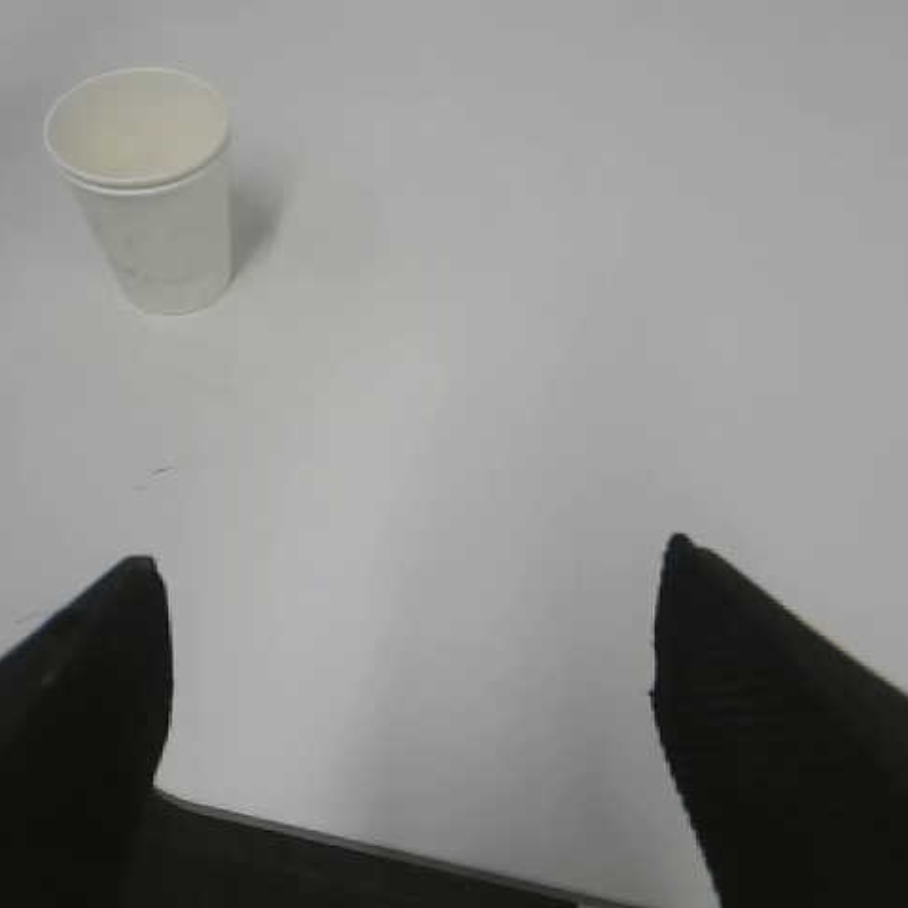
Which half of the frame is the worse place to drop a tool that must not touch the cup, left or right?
left
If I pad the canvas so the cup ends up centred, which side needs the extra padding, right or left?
left
